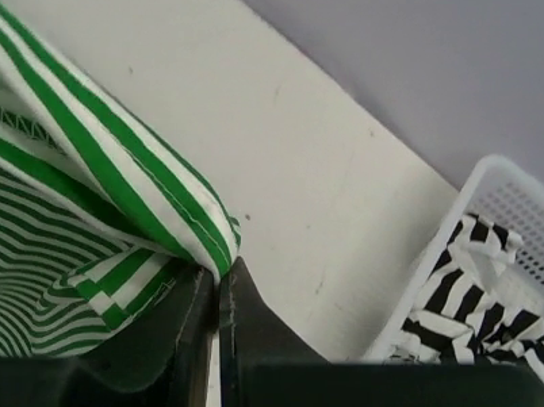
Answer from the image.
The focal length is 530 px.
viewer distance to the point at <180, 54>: 612 millimetres
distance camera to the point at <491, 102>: 587 millimetres
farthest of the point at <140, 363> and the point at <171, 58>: the point at <171, 58>
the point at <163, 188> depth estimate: 139 millimetres
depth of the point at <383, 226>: 651 millimetres
